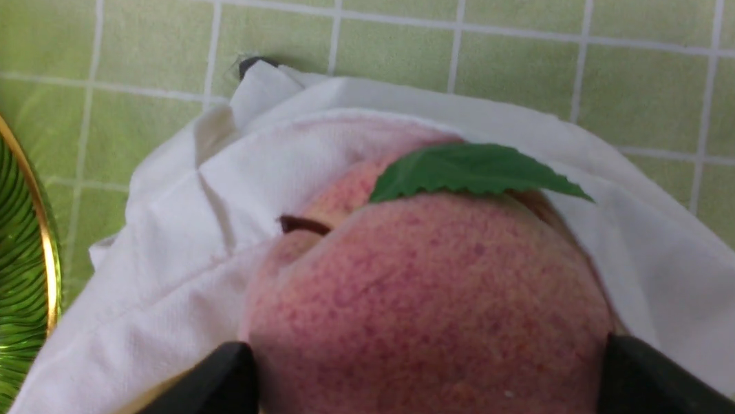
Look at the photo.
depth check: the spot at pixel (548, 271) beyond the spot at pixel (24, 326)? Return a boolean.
False
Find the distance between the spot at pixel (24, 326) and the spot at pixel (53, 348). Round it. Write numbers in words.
Twelve centimetres.
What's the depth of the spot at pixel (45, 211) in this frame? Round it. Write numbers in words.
Twenty-three centimetres.
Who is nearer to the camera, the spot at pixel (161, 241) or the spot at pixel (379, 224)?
The spot at pixel (379, 224).
